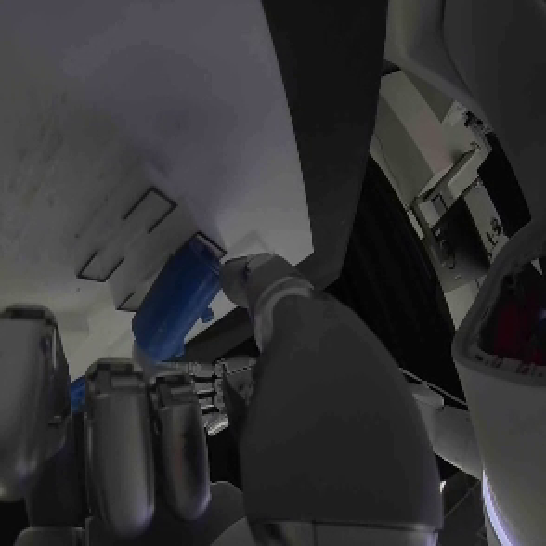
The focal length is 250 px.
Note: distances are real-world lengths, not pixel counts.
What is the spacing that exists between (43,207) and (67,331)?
89 mm

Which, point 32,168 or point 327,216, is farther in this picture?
point 327,216

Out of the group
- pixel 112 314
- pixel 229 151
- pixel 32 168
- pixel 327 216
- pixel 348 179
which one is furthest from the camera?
pixel 327 216

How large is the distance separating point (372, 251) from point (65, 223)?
1.344 meters

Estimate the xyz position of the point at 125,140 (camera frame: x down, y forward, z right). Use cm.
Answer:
(-4.5, 8.3, -5.4)

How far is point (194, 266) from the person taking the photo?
124 millimetres

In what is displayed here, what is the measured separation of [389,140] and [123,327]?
1.418m

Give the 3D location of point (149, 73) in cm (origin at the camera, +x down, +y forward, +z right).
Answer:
(-5.7, 7.2, -3.8)

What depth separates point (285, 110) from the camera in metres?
0.127

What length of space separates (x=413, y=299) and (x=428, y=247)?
0.267m

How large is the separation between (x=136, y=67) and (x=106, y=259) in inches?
2.93

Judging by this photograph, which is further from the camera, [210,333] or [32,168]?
[210,333]

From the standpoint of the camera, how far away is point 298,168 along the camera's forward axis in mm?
177

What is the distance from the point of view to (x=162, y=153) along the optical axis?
100 millimetres

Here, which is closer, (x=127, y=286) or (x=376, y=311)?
(x=127, y=286)

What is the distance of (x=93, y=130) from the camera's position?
0.071 metres

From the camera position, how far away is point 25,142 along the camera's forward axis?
53 mm

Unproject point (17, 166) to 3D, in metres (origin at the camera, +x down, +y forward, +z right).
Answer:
(-0.036, 0.055, -0.083)

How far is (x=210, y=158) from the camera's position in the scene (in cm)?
12.2

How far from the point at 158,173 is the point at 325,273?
47.7 cm

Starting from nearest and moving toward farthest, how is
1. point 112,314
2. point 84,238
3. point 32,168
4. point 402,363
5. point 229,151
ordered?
point 32,168, point 84,238, point 229,151, point 112,314, point 402,363

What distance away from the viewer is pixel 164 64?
2.87 inches

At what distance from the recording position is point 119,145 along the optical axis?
0.273ft
